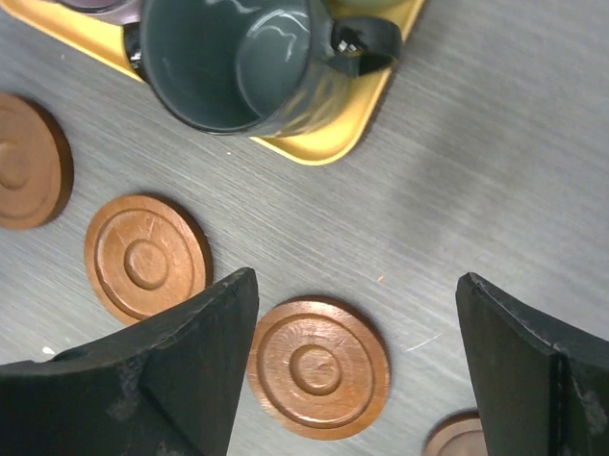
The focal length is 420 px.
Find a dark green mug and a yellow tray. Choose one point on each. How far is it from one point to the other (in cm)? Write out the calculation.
Dark green mug: at (248, 61), depth ≈ 27.3 cm
Yellow tray: at (314, 148), depth ≈ 27.9 cm
Gap in the image plane ≈ 7.1 cm
Depth gap = 27.9 - 27.3 = 0.6 cm
Straight-line distance = √(gap in the image plane² + depth gap²) = √(7.1² + 0.6²) = 7.1 cm
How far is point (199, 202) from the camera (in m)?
0.310
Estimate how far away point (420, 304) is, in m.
0.286
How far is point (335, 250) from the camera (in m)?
0.293
